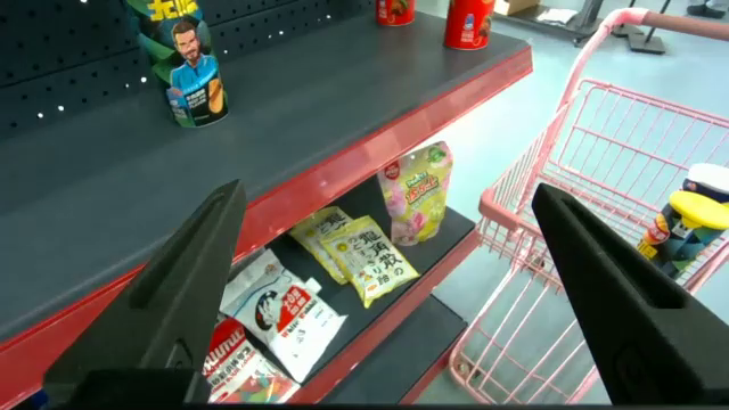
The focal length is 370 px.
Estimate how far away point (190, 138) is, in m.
0.406
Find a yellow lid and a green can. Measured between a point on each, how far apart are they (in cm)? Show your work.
Yellow lid: at (695, 205), depth ≈ 46.0 cm
Green can: at (175, 41), depth ≈ 35.5 cm
Gap across the image ≈ 61.4 cm
Depth gap = 46.0 − 35.5 = 10.5 cm
Straight-line distance = √(gap across the image² + depth gap²) = √(61.4² + 10.5²) = 62.3 cm
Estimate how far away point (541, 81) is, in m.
2.327
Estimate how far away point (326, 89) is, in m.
0.465
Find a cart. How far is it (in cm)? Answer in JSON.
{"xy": [606, 154], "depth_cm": 178.7}
